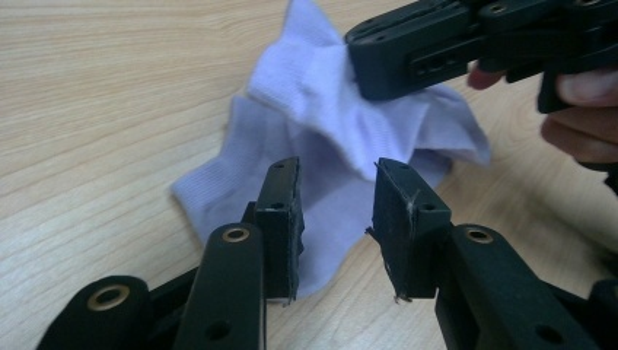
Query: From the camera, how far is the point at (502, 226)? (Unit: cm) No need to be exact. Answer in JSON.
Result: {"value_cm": 20}
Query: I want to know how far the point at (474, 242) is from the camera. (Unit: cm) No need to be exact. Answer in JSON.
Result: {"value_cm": 6}
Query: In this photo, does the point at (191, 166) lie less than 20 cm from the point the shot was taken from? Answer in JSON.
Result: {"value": true}
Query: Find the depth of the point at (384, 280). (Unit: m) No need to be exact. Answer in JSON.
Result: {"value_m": 0.15}
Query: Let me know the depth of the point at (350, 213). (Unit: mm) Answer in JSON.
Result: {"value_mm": 158}
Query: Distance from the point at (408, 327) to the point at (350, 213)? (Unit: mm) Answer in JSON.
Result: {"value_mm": 57}
